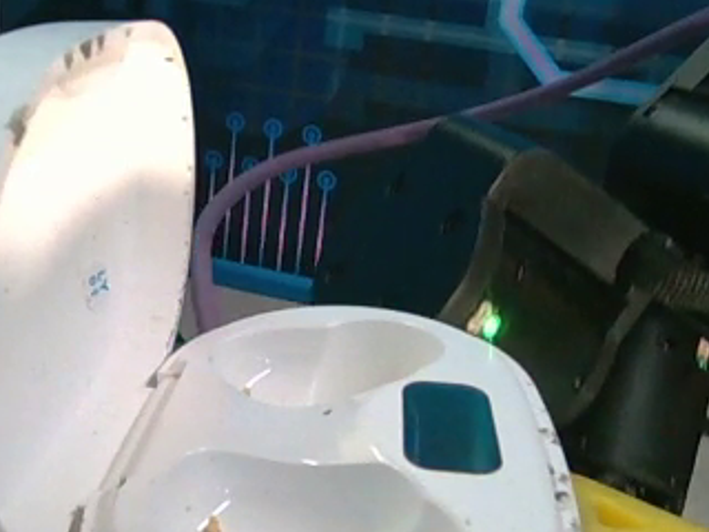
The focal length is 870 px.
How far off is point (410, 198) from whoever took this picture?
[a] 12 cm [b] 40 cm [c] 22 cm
c

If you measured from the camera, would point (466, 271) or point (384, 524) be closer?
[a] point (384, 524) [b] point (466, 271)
a

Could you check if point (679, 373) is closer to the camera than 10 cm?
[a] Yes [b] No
b

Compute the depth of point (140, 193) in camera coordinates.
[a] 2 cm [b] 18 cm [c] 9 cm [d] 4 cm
c

